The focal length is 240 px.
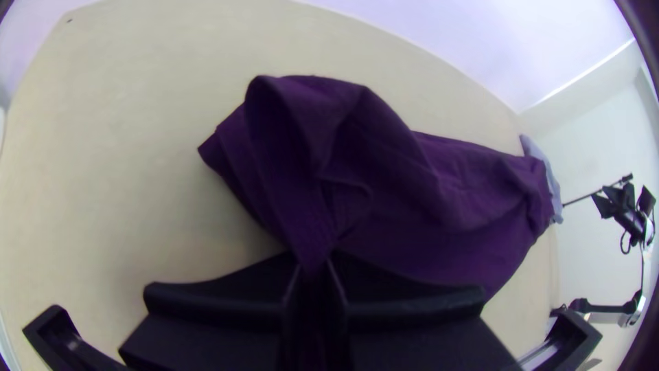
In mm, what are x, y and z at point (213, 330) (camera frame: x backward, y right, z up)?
(-39, -20, -28)

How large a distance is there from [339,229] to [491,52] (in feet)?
2.284

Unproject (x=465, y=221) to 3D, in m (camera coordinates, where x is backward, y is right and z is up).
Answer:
(-0.177, 0.135, -0.028)

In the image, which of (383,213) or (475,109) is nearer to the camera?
(383,213)

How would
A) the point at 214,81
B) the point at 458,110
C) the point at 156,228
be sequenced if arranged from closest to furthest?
the point at 156,228
the point at 214,81
the point at 458,110

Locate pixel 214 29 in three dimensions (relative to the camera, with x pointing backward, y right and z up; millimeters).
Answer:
(-146, -79, 128)

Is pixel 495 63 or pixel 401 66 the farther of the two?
pixel 495 63

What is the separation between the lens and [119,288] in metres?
0.080

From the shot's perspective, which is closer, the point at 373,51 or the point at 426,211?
the point at 426,211

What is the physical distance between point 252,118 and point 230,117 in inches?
0.70

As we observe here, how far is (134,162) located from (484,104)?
1.714 ft

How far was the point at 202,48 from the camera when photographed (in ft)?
0.450

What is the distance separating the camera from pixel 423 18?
347 millimetres

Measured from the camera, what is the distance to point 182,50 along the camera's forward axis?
0.130 metres

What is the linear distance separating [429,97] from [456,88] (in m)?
0.119

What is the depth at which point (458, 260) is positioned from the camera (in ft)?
0.569

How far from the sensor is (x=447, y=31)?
0.380 m

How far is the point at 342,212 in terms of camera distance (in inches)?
5.19

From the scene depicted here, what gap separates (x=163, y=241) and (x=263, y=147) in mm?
70

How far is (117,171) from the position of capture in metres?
0.095

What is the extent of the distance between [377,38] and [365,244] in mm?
241

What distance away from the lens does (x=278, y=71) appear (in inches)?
6.21

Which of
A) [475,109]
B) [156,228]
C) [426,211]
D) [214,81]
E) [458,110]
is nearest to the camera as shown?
[156,228]
